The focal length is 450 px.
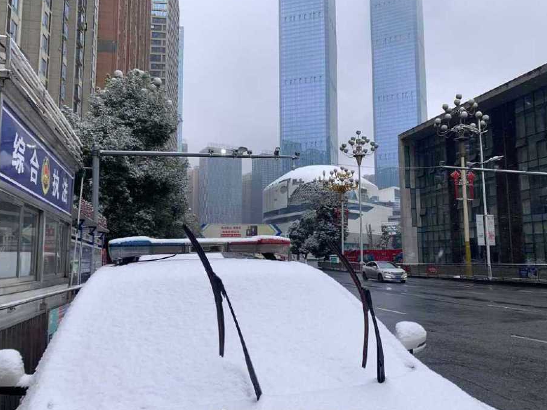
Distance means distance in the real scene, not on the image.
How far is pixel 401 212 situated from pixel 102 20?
44492mm

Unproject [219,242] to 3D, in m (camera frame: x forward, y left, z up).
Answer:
(3.69, 0.44, -0.30)

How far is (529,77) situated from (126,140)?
1174 inches

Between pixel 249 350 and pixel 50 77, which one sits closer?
pixel 249 350

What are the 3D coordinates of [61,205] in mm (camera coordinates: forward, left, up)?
(7921, 3670, -1)

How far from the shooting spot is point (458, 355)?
7463 millimetres

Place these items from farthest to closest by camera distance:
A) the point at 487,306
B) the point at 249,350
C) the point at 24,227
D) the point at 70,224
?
the point at 487,306, the point at 70,224, the point at 24,227, the point at 249,350

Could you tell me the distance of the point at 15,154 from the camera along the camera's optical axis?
5196mm

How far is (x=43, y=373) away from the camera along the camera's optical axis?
6.85 feet

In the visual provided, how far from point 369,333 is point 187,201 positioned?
26.6 m

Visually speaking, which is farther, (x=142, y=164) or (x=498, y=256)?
(x=498, y=256)

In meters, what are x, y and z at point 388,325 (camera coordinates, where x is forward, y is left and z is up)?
(10.58, -2.71, -2.83)

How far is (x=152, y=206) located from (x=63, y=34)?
82.4 ft

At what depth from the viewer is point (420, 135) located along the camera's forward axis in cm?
5018

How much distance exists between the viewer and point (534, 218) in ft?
117

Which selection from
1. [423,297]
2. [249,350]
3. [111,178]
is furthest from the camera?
[111,178]

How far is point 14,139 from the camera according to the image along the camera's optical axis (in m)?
5.14

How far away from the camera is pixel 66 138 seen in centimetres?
787

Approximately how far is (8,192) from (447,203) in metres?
45.7

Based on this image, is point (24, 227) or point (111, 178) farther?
point (111, 178)

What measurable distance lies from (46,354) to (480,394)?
4865 mm

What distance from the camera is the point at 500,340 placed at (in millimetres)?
8650

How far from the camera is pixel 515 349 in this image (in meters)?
7.78
